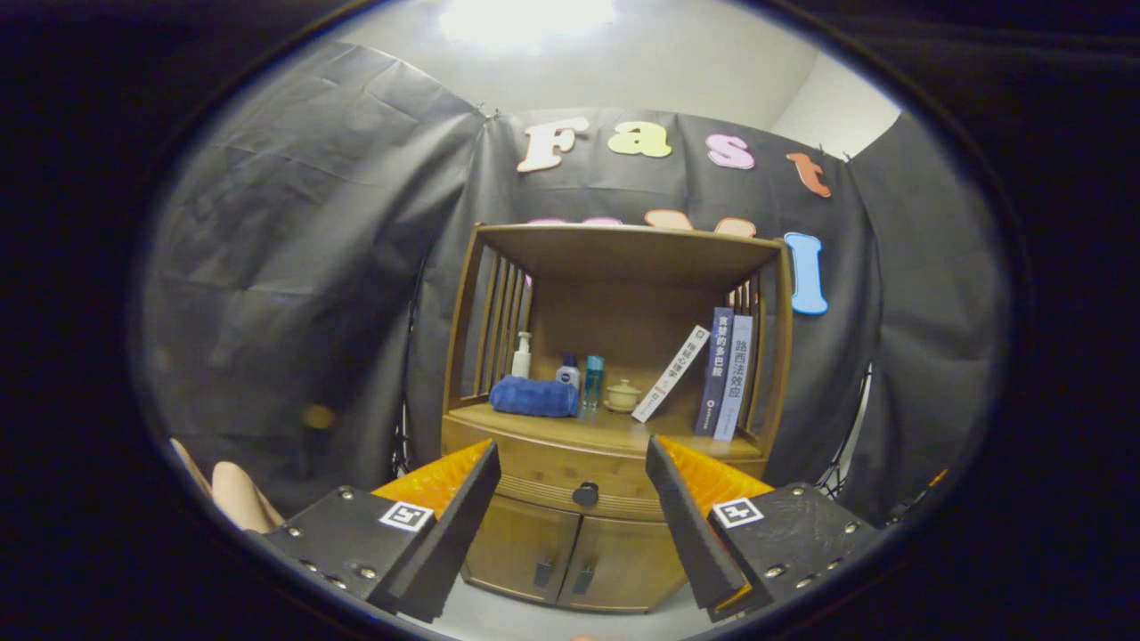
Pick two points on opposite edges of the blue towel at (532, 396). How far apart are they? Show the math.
Actual size ≈ 16.6 cm
Edge pixels: (491, 392), (577, 402)
Apparent size = √((577 - 491)² + (402 - 392)²) = 87 px
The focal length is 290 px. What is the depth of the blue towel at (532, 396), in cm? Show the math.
Depth = focal length × actual size / apparent size = 290 × 16.6 / 87 = 55.3 cm
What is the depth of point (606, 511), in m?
0.371
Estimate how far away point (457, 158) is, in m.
0.881
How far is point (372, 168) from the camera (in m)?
0.558
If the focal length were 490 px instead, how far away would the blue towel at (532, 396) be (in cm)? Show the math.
Depth = focal length × actual size / apparent size = 490 × 16.6 / 87 = 93.5 cm
